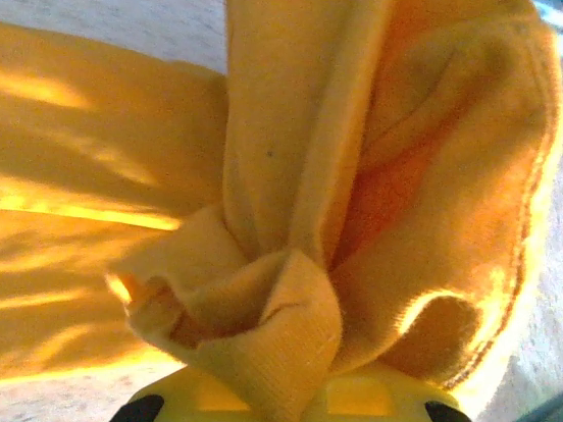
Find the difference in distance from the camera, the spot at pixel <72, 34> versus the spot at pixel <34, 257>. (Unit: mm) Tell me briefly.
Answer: Something like 40 millimetres.
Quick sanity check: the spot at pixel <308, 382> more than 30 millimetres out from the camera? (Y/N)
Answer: Y
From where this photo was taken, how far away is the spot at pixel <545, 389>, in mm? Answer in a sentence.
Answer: I'd say 355 millimetres.
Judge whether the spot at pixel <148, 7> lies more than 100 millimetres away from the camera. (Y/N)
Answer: Y
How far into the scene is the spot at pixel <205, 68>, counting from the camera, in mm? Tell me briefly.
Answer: 265 millimetres.
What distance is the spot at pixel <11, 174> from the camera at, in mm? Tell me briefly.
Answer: Somewhere near 196 millimetres.
